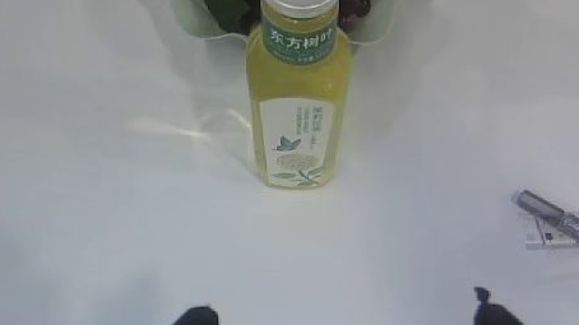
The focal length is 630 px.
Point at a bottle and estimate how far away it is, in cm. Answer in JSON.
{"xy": [297, 59], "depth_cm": 33.6}
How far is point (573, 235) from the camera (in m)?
0.47
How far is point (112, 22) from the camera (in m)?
0.52
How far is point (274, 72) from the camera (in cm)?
34.6
